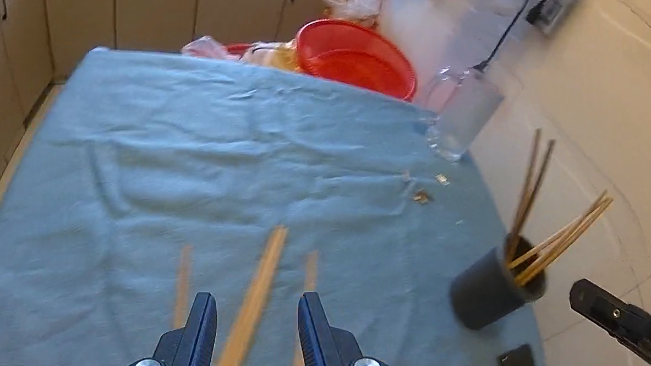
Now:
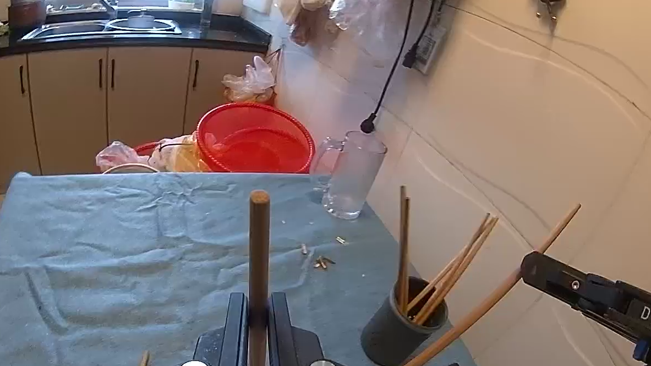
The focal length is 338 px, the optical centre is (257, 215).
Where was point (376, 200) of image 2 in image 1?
[476, 149]
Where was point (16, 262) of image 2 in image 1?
[79, 133]
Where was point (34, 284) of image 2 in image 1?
[96, 158]
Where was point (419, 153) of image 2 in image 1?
[527, 113]
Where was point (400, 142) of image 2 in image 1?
[509, 97]
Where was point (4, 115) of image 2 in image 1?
[83, 5]
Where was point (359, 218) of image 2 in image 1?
[460, 162]
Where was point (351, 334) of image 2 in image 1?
[440, 281]
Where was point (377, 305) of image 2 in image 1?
[470, 258]
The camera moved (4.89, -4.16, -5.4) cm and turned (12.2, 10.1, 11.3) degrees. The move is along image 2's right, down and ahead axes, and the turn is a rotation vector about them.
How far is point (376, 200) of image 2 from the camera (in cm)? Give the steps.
In image 1: (476, 149)
Lens distortion: too large to triangulate
Estimated depth ≈ 82.9 cm
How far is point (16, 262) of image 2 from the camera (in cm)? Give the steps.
In image 1: (79, 133)
Lens distortion: too large to triangulate
Estimated depth ≈ 38.4 cm
